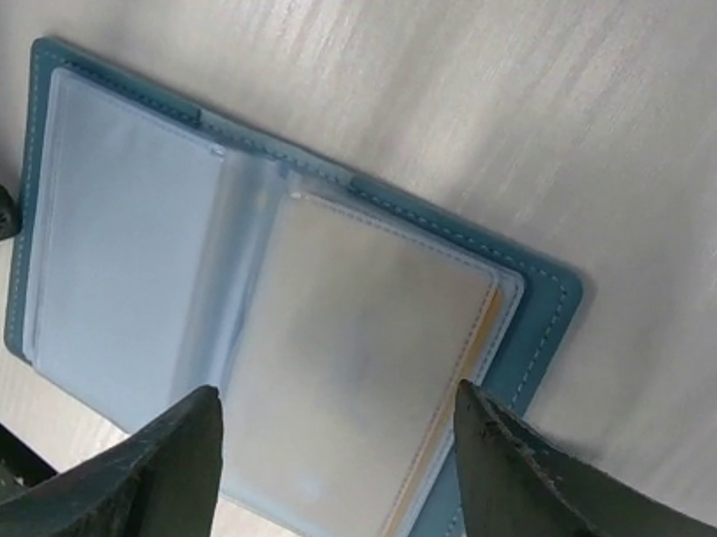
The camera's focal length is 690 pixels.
Query: I need to know which of the spot at (473,183) and the spot at (693,4) is farther from the camera. Answer in a sentence.
Result: Of the spot at (473,183) and the spot at (693,4), the one sitting further away is the spot at (473,183).
Query: how far between the spot at (364,46) and the spot at (693,4)
Measure in cm. Answer in a sentence.
Result: A string stretched from the spot at (364,46) to the spot at (693,4) would measure 6.5 centimetres.
Query: Can you tell how far the spot at (315,158) is from the camera? Measure in cm. Answer in a sentence.
Result: The distance between the lens and the spot at (315,158) is 16.5 centimetres.
